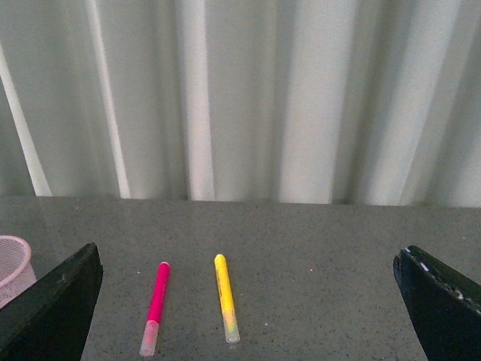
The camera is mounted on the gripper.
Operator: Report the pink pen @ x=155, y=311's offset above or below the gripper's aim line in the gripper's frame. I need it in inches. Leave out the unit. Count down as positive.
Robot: 11.2
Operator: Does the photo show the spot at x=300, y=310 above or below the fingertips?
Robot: below
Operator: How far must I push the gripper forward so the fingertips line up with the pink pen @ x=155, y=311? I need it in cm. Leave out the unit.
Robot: 21.2
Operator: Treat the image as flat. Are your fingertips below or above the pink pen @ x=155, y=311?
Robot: above
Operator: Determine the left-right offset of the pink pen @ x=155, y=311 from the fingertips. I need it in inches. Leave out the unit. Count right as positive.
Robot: -3.0
